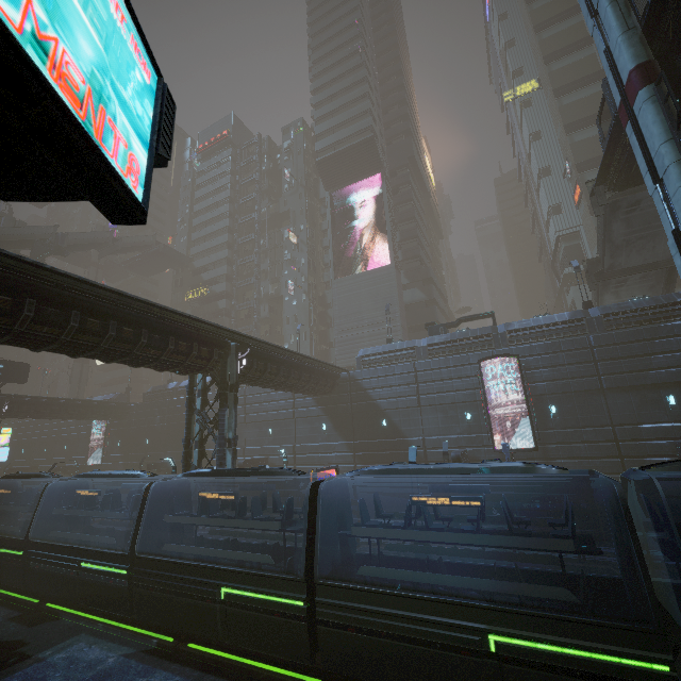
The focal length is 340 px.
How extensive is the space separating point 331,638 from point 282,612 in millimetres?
1681

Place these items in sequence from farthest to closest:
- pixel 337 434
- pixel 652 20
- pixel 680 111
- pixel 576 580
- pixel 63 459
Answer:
1. pixel 63 459
2. pixel 337 434
3. pixel 652 20
4. pixel 680 111
5. pixel 576 580

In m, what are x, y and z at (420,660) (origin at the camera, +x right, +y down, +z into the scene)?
(1.99, 7.92, 8.44)

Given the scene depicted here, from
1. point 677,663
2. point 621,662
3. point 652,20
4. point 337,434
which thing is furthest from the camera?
point 337,434

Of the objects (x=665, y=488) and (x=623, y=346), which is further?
(x=623, y=346)

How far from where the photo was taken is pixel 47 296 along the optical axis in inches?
462

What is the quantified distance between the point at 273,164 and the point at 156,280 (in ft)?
116

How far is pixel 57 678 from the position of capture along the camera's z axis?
1155 centimetres

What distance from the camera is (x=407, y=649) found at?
859 centimetres

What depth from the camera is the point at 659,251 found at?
2452 centimetres

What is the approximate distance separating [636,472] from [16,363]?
50233 mm

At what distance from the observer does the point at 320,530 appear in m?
10.5

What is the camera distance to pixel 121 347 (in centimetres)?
1423

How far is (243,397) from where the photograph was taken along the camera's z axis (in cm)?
3547

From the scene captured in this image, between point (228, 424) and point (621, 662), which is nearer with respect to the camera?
point (621, 662)

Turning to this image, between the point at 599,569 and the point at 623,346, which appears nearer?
the point at 599,569

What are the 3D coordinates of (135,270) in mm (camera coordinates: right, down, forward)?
(-37880, -12889, 62969)

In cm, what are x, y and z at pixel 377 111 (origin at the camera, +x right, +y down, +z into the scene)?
(552, -3447, 5119)

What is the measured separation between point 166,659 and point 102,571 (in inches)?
176

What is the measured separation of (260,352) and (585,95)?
174ft

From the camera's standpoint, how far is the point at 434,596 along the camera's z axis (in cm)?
857

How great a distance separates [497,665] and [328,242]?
46849 millimetres

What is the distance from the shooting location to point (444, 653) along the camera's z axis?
822 centimetres
